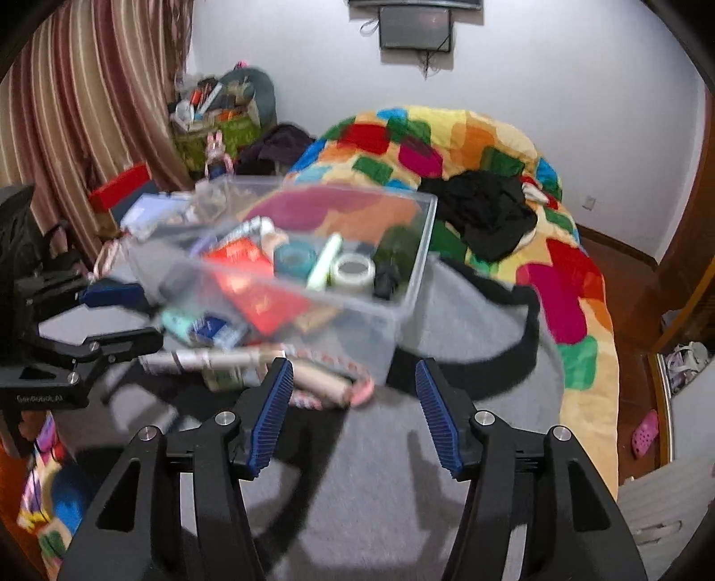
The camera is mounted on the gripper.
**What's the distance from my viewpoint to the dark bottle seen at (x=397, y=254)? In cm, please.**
About 22.8 cm

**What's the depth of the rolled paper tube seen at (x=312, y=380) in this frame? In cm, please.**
About 16.1 cm

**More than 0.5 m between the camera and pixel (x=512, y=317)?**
No

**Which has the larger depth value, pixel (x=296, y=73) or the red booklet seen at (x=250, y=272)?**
Pixel (x=296, y=73)

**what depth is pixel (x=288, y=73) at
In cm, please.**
About 134.5 cm

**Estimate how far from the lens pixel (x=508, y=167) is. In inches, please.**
About 26.2 in

